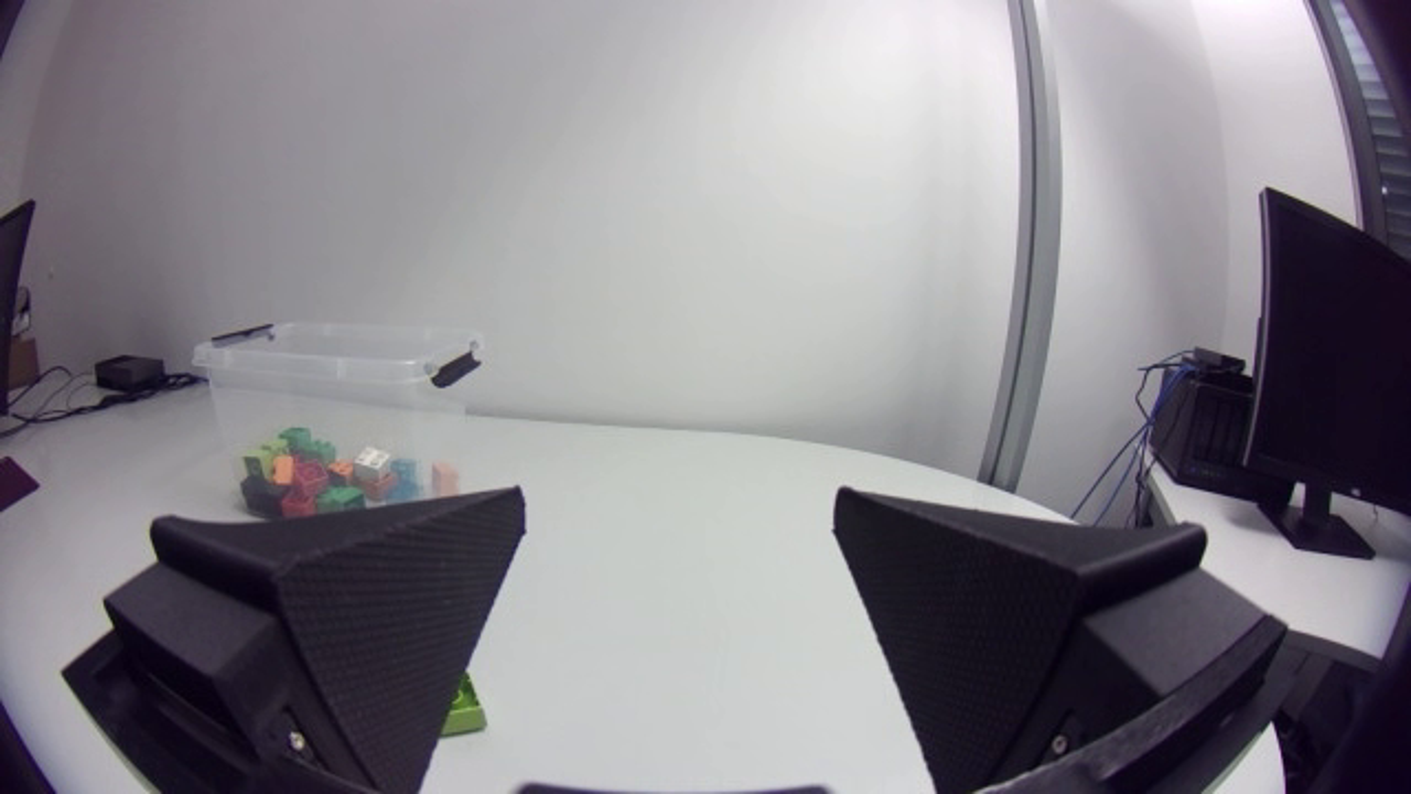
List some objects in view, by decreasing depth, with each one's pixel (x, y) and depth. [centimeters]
- red toy block: [444, 475]; 44.8 cm
- green plastic block: [336, 499]; 36.1 cm
- red toy block: [294, 506]; 36.0 cm
- red toy block: [309, 479]; 35.4 cm
- white toy block: [371, 464]; 35.4 cm
- clear plastic container: [314, 417]; 33.7 cm
- green plastic block: [466, 713]; 20.8 cm

